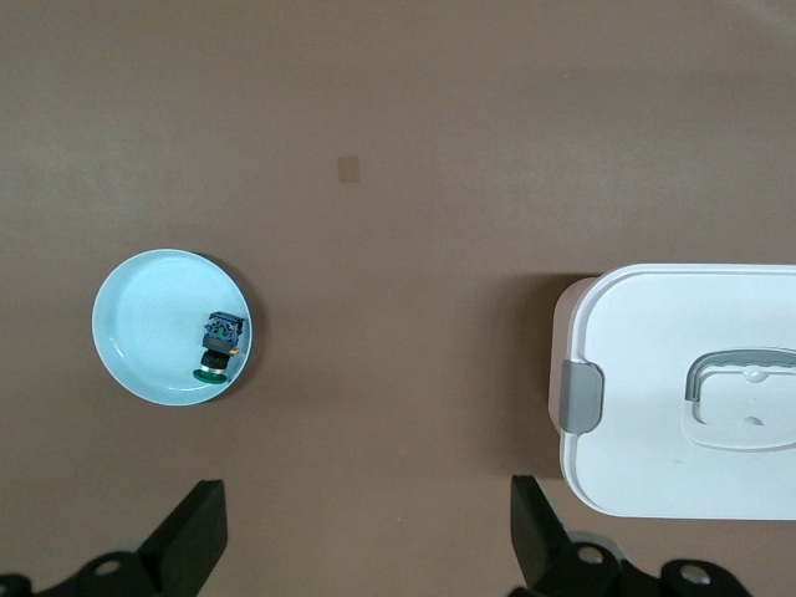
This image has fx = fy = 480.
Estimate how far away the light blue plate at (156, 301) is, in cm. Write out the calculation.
Actual size ≈ 18.3 cm
Edge pixels: (92, 327), (250, 327)
Apparent size = 250 - 92 = 158 px
Depth = focal length · actual size / apparent size = 480 · 18.3 / 158 = 55.6 cm
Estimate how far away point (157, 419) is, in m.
0.591
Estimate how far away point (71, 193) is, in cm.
55.4
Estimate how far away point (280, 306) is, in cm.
57.2
